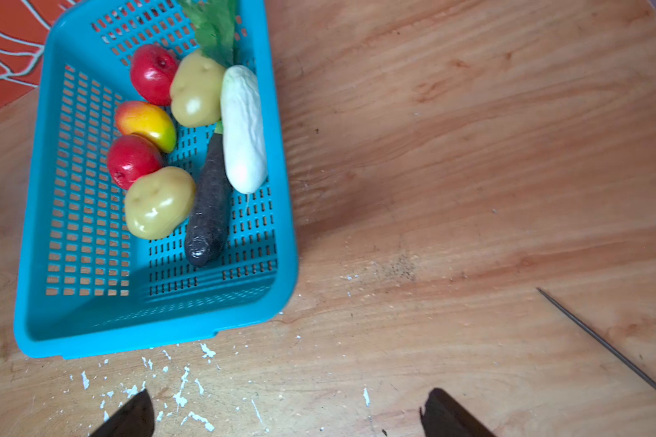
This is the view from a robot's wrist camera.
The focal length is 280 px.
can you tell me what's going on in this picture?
a blue plastic basket holding what look like fruits and vegetables sits on a wooden surface, with a thin dark rod off to the right and dark gripper tips at the bottom edge.
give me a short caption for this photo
basket of produce on a wooden table
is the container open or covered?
it's open at the top, with no lid on it.
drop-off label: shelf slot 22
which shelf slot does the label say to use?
slot 22
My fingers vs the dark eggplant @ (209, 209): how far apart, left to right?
Best guess: 8.0cm left.
